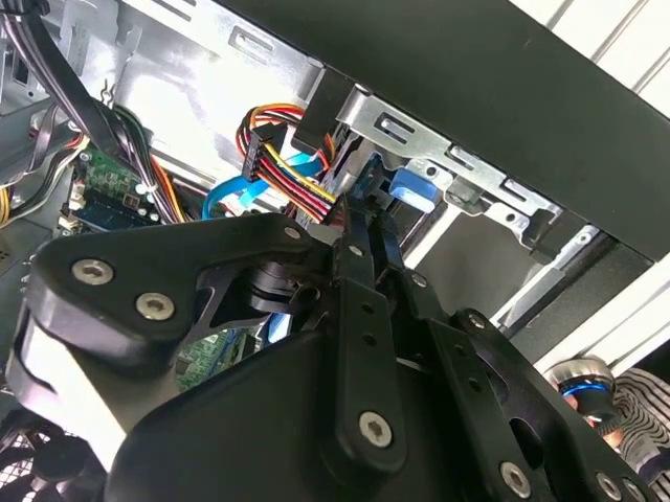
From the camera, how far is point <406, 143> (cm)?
About 12.7 cm.

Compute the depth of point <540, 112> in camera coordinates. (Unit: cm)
About 11.6 cm.

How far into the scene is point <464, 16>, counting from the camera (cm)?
About 10.4 cm.

